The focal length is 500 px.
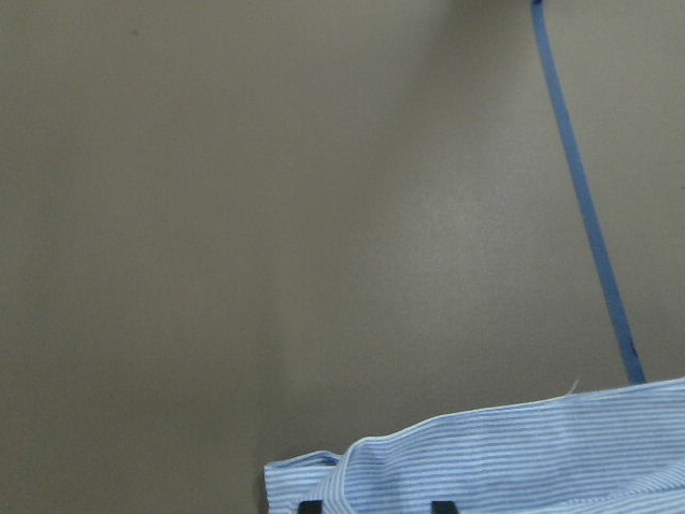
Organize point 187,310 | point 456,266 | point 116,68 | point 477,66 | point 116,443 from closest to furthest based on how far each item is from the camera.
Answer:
point 116,443 → point 187,310 → point 456,266 → point 116,68 → point 477,66

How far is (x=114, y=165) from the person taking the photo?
0.27 m

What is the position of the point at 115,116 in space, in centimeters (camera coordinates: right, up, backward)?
(-13.1, 8.1, -28.8)

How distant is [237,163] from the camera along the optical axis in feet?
0.94

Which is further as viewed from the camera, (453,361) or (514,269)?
(514,269)

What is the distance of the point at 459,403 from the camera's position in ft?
0.81

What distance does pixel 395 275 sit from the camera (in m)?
0.27

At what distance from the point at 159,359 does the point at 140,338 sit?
0.047 ft

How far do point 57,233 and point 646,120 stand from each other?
1.238 feet

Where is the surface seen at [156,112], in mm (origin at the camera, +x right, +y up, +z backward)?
(-109, 85, -293)

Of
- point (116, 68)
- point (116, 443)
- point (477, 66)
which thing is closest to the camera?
point (116, 443)

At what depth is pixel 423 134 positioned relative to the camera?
31.4cm

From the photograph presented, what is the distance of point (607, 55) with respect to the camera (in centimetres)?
36.8

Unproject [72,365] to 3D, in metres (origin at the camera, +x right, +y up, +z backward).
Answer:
(-0.125, -0.050, -0.231)

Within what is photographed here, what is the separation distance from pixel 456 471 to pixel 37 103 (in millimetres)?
298

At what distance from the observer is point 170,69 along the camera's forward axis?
307mm

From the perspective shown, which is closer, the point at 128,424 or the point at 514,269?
the point at 128,424

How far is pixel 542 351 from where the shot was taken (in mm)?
266

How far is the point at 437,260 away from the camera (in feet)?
0.92

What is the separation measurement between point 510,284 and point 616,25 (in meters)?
0.25

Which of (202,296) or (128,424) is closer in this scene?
(128,424)

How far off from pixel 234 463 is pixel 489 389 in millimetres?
129

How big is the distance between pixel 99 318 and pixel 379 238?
0.15 metres
